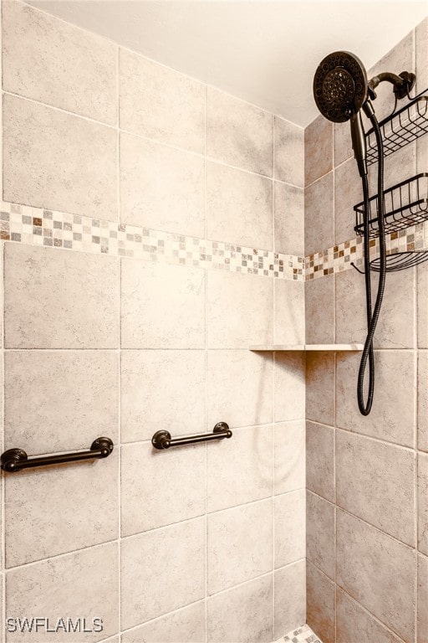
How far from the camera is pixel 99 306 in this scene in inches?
36.6

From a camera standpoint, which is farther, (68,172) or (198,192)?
(198,192)

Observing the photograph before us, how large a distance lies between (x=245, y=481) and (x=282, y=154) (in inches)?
48.5

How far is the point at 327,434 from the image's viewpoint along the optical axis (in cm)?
118

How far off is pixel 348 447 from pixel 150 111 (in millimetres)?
1257

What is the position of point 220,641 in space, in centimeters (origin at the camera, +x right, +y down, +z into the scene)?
(2, 106, 108)

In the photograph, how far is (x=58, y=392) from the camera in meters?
0.87

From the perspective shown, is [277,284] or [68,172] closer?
[68,172]

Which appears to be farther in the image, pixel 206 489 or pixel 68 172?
pixel 206 489

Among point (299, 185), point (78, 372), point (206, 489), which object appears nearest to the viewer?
point (78, 372)

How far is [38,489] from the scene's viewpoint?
0.84 m

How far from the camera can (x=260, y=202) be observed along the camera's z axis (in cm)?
122

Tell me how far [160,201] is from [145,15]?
1.57ft

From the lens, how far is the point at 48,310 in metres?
0.86

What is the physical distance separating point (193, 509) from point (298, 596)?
2.08 feet

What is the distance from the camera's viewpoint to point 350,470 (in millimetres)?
1079

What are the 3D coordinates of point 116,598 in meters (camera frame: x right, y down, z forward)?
(-0.28, 0.78, 0.93)

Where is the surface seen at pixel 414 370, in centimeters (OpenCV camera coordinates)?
(55, 13, 89)

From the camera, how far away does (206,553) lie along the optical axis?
107cm

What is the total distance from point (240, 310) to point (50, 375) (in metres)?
0.63

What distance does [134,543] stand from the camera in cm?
95

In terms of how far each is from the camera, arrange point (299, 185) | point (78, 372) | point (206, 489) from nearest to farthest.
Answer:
point (78, 372) → point (206, 489) → point (299, 185)

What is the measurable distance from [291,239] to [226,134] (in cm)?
45
